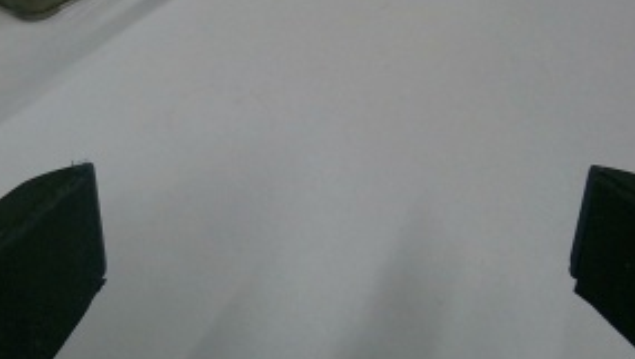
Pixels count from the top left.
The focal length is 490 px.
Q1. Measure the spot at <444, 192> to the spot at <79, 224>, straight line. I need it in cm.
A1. 13.4

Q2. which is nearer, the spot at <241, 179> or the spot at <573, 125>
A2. spot at <241, 179>

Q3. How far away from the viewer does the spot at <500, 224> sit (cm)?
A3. 17.6

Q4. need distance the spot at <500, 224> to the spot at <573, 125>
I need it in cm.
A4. 7.5

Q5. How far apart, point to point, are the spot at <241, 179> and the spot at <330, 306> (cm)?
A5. 5.3

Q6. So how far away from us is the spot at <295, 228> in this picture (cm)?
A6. 16.0

